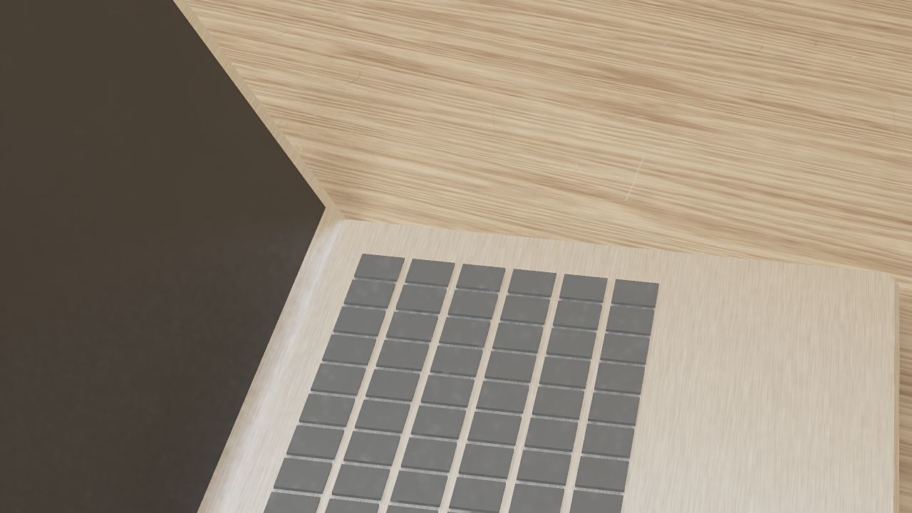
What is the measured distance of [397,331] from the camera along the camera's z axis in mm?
850

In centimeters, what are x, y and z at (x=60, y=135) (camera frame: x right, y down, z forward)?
(-12.7, -3.9, 77.0)

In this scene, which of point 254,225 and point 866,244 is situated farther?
point 866,244

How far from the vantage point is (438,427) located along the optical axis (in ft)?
2.62

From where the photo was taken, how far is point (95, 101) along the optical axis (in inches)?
31.40

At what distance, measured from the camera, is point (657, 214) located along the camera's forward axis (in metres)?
0.95

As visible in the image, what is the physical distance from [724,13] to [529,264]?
0.884 ft

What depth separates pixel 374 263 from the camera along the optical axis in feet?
2.92

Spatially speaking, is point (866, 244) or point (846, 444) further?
point (866, 244)

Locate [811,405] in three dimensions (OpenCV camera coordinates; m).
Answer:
(0.121, 0.051, 0.817)

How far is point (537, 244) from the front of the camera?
2.973ft

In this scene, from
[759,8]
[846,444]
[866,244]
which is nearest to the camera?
[846,444]

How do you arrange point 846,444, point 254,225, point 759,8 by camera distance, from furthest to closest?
point 759,8, point 254,225, point 846,444

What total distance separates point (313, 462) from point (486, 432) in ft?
0.20

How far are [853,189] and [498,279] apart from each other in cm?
17.6

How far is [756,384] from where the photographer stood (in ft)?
2.71

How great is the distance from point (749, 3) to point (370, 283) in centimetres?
32.7

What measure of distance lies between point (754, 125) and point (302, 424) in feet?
1.00

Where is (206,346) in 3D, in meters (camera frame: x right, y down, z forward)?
(-0.082, 0.030, 0.791)

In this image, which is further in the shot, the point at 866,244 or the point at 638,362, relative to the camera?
the point at 866,244

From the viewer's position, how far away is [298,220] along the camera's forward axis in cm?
88.6

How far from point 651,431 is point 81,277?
197 mm

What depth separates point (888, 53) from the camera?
108.4 centimetres
